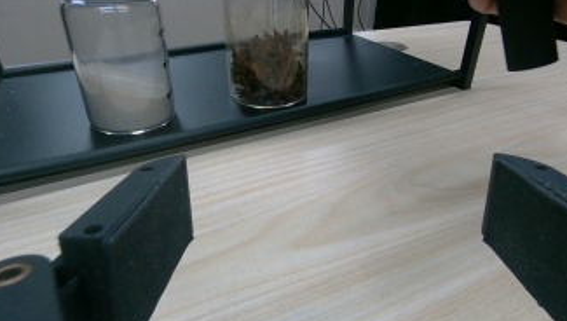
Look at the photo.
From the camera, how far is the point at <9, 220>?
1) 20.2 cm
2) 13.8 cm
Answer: 1)
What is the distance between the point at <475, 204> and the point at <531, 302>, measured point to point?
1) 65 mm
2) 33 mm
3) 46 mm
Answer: 1)
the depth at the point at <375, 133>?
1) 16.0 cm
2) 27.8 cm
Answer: 2)
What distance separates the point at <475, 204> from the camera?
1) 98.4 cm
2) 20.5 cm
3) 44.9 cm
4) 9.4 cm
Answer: 2)
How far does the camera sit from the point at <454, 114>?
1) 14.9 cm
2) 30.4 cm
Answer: 2)
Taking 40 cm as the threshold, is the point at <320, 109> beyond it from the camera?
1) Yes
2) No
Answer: 2)
